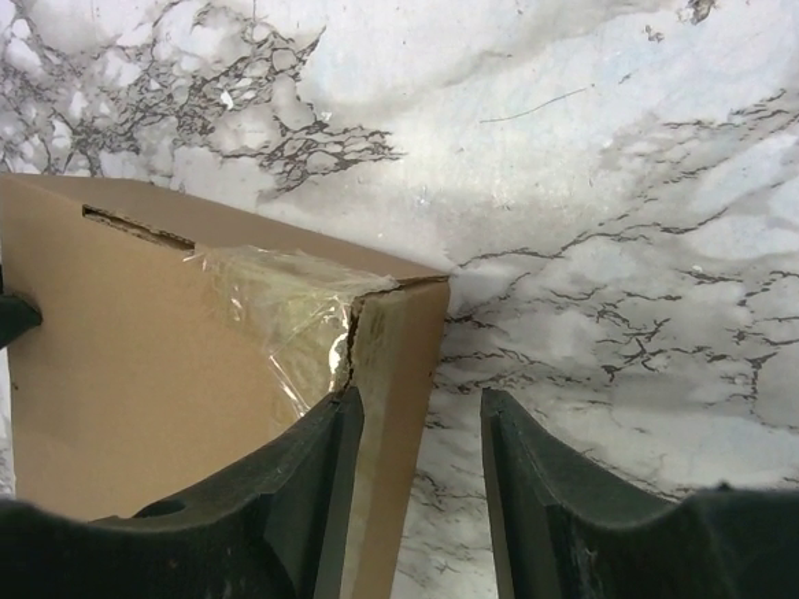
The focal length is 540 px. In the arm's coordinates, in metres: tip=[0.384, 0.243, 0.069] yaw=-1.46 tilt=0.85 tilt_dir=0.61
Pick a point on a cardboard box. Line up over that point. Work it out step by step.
Cardboard box: pixel (151, 380)
Where the gripper would land: (496, 367)
Offset right in the image ≈ -0.105 m
Offset up in the image ≈ -0.002 m
Image right, in the arm's axes = (cos(yaw), sin(yaw)) = (cos(-1.46), sin(-1.46)) = (0.111, -0.994)
Image up, in the arm's axes = (-sin(yaw), cos(yaw)) = (0.994, 0.111)
Move = offset right × image right + offset up × image up = -0.105 × (0.111, -0.994) + (-0.002) × (0.994, 0.111) = (-0.014, 0.104) m
New position = tip + move = (0.384, 0.243) + (-0.014, 0.104) = (0.370, 0.347) m
Length of the move = √((-0.014)² + 0.104²) = 0.105 m
Lined up before moving (within 0.02 m)? 0.105 ≥ 0.02, so no
